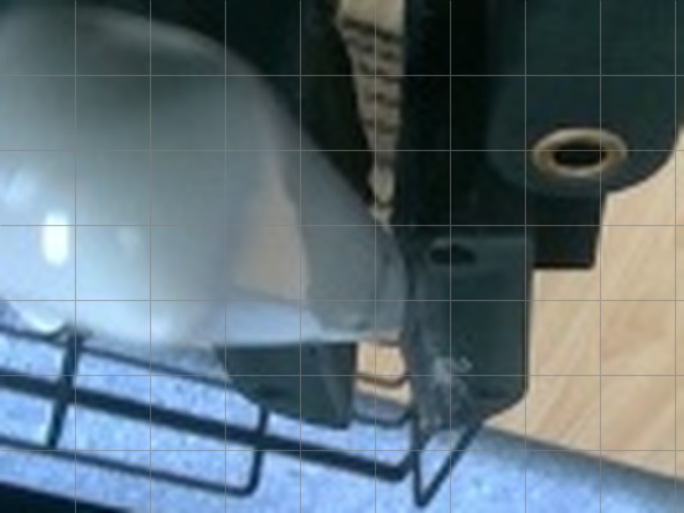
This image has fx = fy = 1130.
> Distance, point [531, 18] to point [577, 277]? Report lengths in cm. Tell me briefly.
39.0 cm or so.
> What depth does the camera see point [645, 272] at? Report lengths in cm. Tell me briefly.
44.0 cm.
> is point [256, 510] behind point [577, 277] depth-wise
Yep
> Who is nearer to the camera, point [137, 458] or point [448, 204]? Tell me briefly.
Looks like point [448, 204].
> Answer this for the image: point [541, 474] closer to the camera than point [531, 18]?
Nope
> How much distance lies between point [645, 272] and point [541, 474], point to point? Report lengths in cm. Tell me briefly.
It's about 111.6 cm.
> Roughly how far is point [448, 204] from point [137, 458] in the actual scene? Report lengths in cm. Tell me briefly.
Just about 153.3 cm.
